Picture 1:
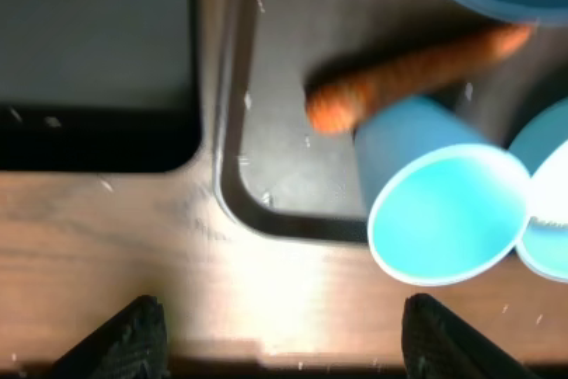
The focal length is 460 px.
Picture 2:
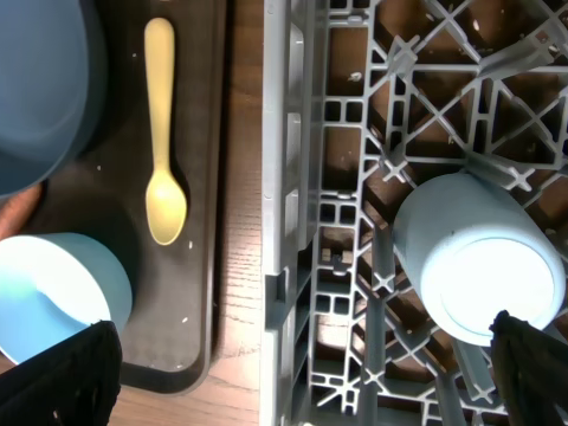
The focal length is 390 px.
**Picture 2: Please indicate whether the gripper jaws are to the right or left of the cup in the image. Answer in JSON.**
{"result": "right"}

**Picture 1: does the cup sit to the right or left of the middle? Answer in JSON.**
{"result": "right"}

